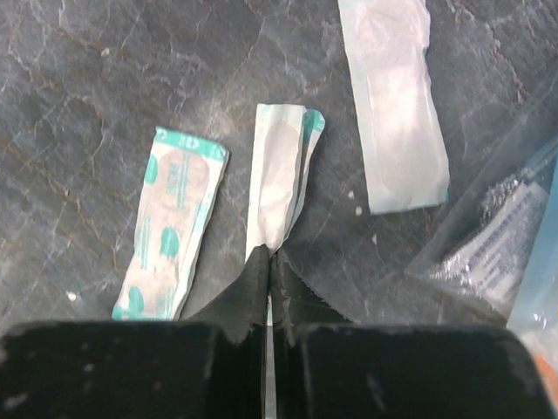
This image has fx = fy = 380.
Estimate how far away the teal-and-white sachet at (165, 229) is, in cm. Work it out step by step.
Physical size: about 2.9 cm
Edges: (136, 222), (200, 239)
Apparent size = sqrt((200 - 136)^2 + (239 - 222)^2) = 66 px
Depth = focal length * physical size / apparent size = 380 * 2.9 / 66 = 16.7 cm
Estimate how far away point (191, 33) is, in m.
0.149
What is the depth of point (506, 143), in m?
0.146
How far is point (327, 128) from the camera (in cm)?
15.0
